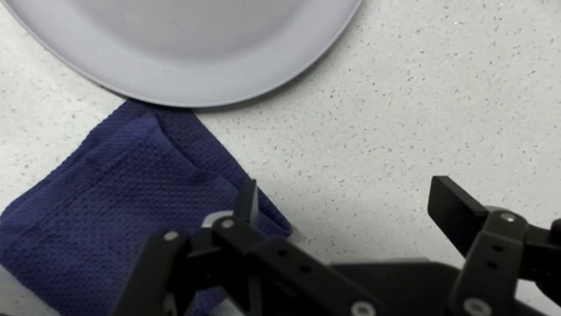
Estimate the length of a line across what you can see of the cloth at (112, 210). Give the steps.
True size ≈ 18.4 cm
Edge pixels: (25, 286), (207, 130)
Size in pixels = sqrt((207 - 25)^2 + (286 - 130)^2) = 240 px
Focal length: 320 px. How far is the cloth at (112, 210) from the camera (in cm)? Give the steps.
Depth = focal length * true size / size in pixels = 320 * 18.4 / 240 = 24.5 cm
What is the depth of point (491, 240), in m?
0.092
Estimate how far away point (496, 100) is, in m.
0.271
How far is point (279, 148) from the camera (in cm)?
26.6
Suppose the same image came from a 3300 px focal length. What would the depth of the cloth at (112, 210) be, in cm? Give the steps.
Depth = focal length * true size / size in pixels = 3300 * 18.4 / 240 = 253.0 cm
